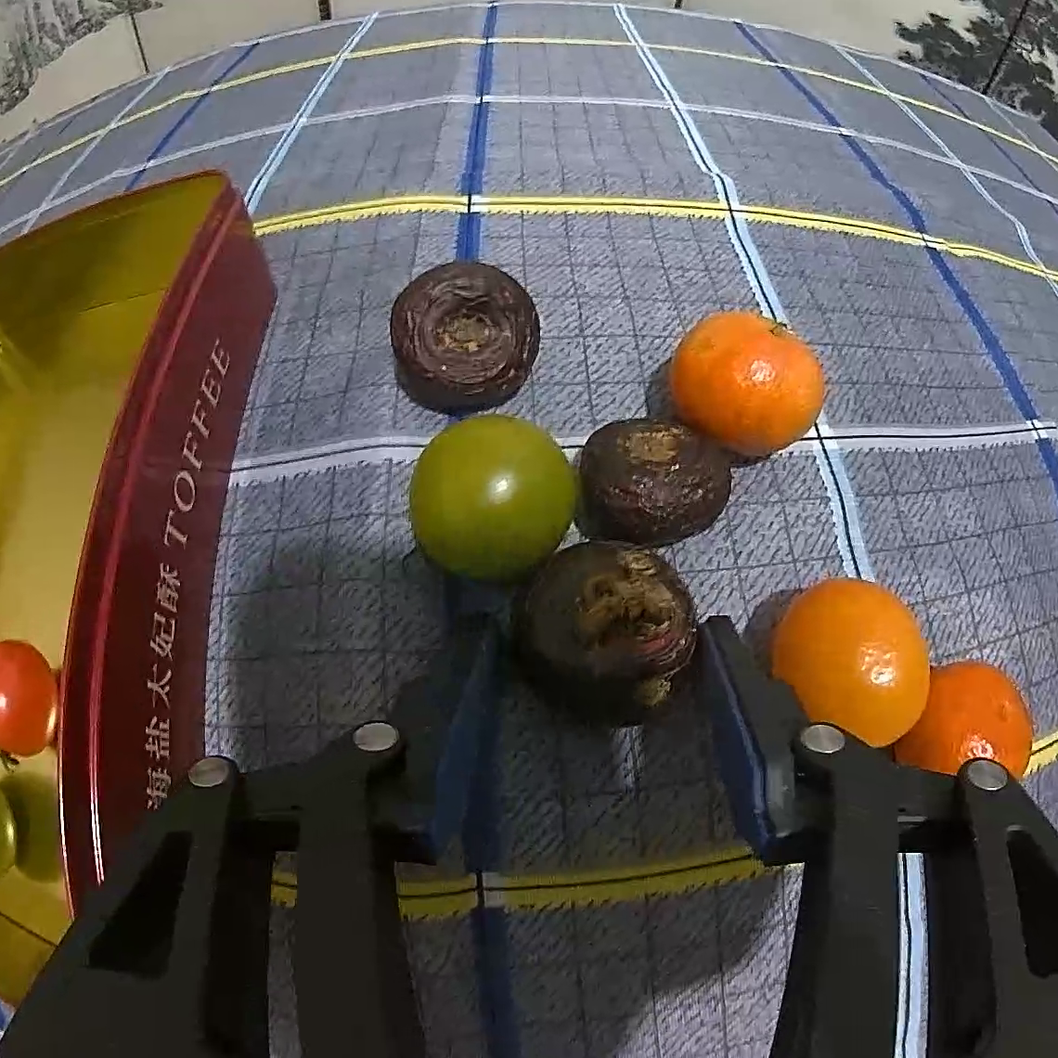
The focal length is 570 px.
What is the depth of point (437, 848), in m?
0.063
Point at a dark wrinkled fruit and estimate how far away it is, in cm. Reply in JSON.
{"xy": [462, 327], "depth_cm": 14.0}
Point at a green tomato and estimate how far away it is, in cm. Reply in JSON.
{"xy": [493, 490], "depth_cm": 10.9}
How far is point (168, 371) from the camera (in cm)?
10.5
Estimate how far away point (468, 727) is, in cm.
8.6
